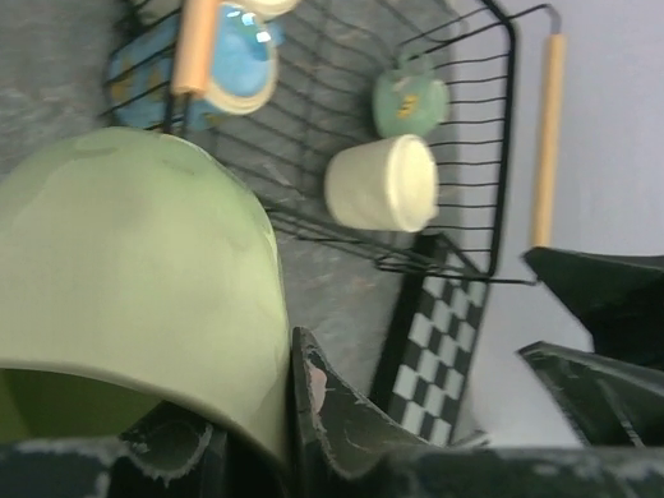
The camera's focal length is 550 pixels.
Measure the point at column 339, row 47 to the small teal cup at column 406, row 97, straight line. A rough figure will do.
Roughly 4 in.
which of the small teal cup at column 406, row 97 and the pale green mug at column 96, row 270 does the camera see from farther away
The small teal cup.
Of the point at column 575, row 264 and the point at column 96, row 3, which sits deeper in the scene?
The point at column 96, row 3.
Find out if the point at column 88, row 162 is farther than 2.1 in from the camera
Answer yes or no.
Yes.
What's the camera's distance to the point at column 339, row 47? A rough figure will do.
Roughly 27 in.
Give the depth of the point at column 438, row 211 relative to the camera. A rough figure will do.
Roughly 33 in.
